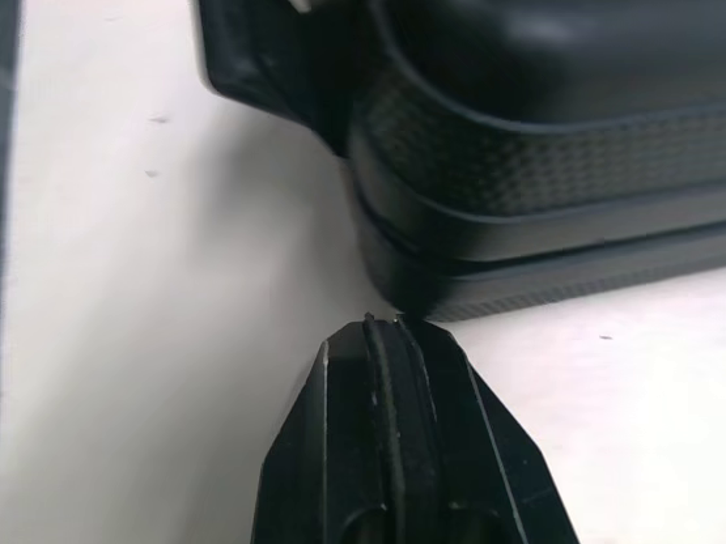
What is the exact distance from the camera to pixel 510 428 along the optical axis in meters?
0.06

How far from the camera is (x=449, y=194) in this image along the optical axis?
0.06 meters

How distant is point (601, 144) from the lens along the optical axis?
6.0cm

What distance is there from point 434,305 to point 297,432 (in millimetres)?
34

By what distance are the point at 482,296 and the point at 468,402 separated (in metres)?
0.02

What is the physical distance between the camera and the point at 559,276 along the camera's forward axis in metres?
0.08

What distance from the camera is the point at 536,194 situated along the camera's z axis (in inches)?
2.45

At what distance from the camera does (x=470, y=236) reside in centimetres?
6.9

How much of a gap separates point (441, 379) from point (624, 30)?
4.7 cm

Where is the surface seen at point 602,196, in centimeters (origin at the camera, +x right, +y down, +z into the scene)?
(3.0, -0.9, 6.5)

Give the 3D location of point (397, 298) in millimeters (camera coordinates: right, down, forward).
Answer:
(6, 5, 93)

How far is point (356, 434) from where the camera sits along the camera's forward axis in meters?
0.06

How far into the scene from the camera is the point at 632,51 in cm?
5.9

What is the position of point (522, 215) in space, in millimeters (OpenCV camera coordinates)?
(20, -7, 66)

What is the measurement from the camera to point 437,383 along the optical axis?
67 mm

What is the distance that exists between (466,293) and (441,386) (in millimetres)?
20

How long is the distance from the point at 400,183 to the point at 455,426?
0.101 feet

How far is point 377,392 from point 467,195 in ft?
0.09
